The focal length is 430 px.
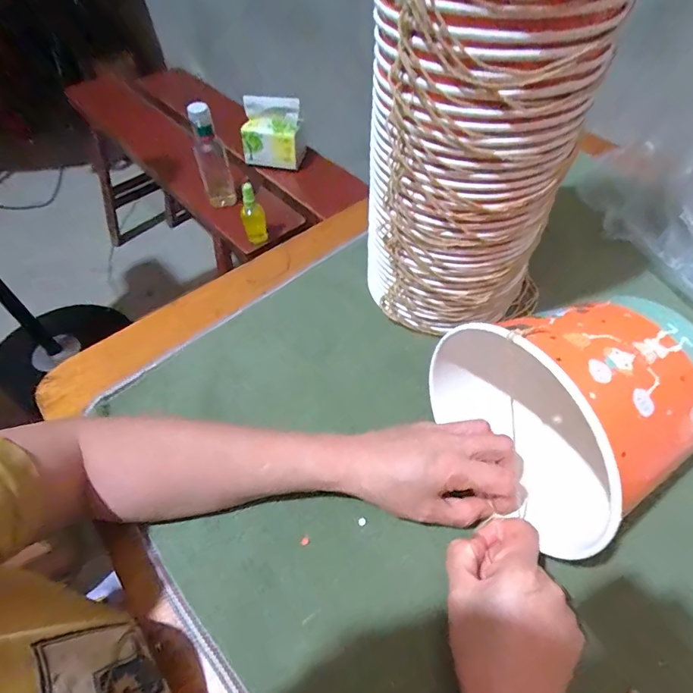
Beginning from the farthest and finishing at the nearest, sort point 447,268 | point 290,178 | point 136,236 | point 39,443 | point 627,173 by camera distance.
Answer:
point 136,236
point 290,178
point 627,173
point 447,268
point 39,443

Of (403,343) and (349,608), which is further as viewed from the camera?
(403,343)

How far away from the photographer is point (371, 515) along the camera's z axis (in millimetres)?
346

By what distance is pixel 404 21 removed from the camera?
26.5 centimetres

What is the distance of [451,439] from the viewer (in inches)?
13.06

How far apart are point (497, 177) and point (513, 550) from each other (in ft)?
0.852

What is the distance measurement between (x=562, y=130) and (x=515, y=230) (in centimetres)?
7.8

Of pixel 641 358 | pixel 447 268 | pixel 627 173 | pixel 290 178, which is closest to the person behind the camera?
pixel 641 358

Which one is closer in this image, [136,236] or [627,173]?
[627,173]

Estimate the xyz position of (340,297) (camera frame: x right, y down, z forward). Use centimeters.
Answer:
(-0.7, -5.5, 48.6)

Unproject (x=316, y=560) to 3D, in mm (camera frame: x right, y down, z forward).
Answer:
(-23, 163, 326)

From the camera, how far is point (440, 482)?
1.022 feet

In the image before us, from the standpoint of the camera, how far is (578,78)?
0.274 m

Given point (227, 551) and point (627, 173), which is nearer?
point (227, 551)

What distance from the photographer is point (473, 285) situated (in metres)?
0.397

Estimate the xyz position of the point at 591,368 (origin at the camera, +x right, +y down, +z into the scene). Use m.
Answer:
(0.141, 0.013, 0.249)

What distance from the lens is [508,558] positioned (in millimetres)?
277

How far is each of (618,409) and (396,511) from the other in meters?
0.166

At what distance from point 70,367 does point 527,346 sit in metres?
0.439

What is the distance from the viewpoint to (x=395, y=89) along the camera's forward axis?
29.4 cm

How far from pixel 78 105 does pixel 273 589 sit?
1.126 m

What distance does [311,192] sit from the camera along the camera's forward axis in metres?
1.070

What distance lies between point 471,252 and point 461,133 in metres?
0.105
